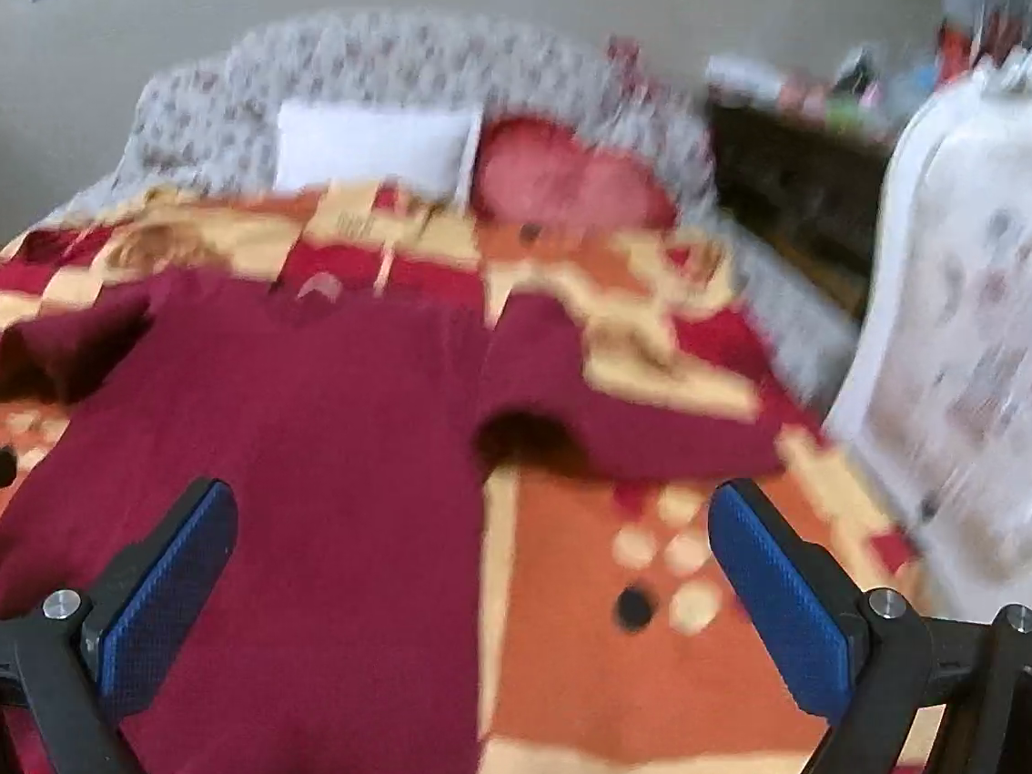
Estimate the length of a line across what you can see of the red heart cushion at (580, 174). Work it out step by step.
Actual size ≈ 36.2 cm
Opposite edges: (477, 165), (656, 181)
Size in the image = √((656 - 477)² + (181 - 165)²) = 180 px
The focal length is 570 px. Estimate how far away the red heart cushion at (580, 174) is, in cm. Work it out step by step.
Depth = focal length × actual size / size in the image = 570 × 36.2 / 180 = 114.6 cm
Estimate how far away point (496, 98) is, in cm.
111.1
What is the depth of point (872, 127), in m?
0.866
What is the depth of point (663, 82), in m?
1.420
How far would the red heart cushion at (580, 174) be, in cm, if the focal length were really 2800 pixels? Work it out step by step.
Depth = focal length × actual size / size in the image = 2800 × 36.2 / 180 = 563.1 cm
